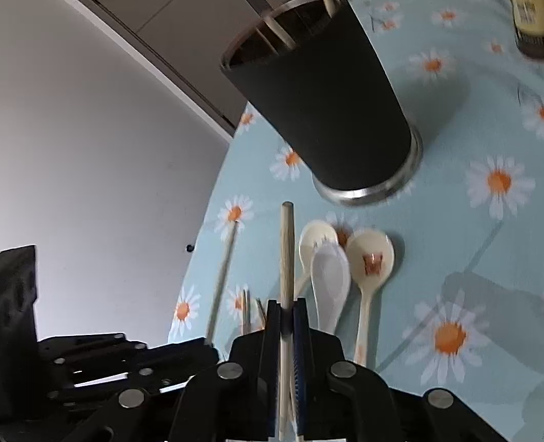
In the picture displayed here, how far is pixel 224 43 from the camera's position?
51.76 inches

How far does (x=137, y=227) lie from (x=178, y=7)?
1.077 metres

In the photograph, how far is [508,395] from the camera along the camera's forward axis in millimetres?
137

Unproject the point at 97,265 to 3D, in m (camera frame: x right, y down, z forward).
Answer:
(-0.802, 0.195, 1.279)

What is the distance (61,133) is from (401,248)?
57.19 inches

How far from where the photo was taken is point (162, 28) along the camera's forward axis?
1.260 m

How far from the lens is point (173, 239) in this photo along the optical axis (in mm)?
1640

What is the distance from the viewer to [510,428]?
4.90 inches

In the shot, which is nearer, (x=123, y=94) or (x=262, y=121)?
(x=262, y=121)

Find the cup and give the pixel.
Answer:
(328, 113)

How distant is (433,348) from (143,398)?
19.6 centimetres

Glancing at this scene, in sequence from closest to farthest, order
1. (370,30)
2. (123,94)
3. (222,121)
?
1. (370,30)
2. (123,94)
3. (222,121)

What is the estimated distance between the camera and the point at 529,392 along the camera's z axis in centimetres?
12.9

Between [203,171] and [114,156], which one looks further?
[203,171]

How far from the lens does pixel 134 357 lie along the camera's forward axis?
0.183 meters

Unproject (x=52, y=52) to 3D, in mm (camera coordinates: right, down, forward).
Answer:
(-1041, -804, 1057)

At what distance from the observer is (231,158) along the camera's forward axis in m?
0.456

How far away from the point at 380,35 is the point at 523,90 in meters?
0.249
